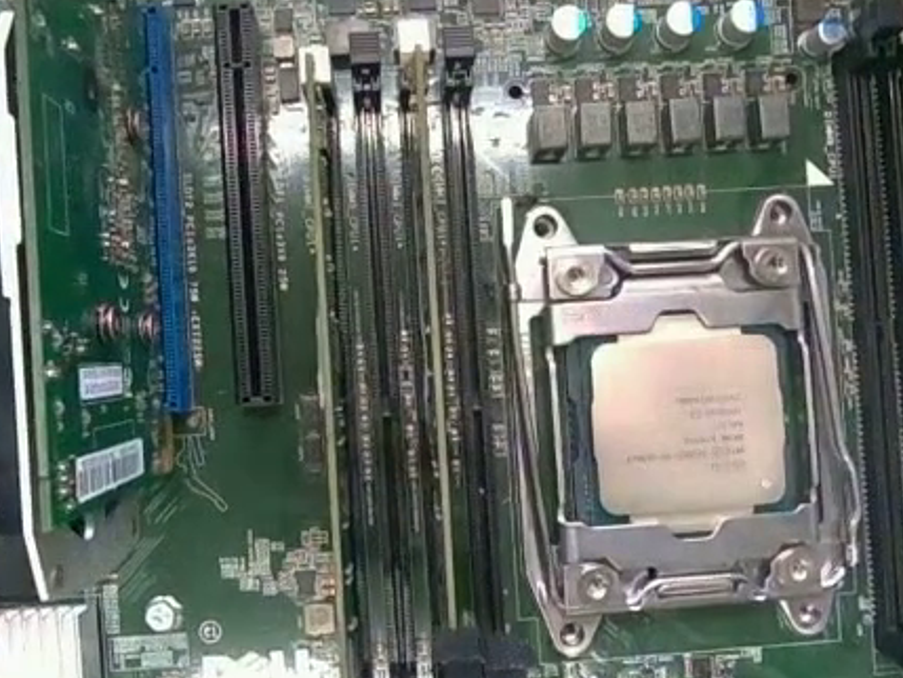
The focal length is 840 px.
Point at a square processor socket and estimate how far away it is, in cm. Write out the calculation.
Location: (687, 396)
Opposite edges: (686, 318), (692, 529)
Size in the image = sqrt((692 - 686)^2 + (529 - 318)^2) = 211 px
Physical size ≈ 4.7 cm
Depth = focal length * physical size / size in the image = 840 * 4.7 / 211 = 18.7 cm
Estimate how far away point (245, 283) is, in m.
0.188
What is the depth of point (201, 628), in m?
0.190
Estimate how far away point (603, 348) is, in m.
0.188
